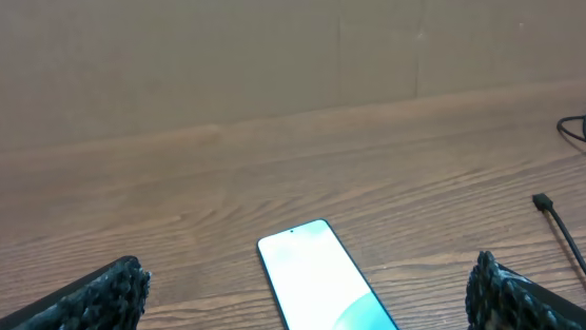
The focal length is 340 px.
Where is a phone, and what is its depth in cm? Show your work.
Pixel: (333, 310)
Edges: (285, 323), (361, 272)
Size in pixels = √((361 - 285)² + (323 - 272)²) = 92 px
True size ≈ 7.6 cm
Distance = focal length · true size / size in pixels = 340 · 7.6 / 92 = 28.1 cm
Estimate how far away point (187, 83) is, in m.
0.58
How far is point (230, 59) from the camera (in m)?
0.57
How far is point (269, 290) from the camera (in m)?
0.29
